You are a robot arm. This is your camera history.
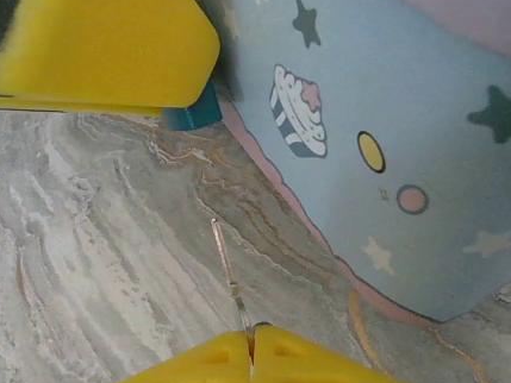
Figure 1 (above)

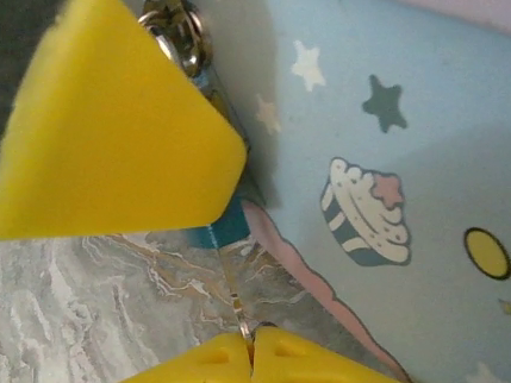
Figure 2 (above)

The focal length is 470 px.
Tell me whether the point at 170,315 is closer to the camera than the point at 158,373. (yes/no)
no
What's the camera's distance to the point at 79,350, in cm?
17.5cm
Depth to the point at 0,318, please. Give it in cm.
20.2cm
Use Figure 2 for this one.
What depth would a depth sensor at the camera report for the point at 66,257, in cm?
20.5cm
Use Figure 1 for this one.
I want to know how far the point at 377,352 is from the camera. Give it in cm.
12.7cm
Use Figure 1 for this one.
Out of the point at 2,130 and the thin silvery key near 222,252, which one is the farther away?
the point at 2,130
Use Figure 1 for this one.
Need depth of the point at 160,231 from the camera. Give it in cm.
16.9cm
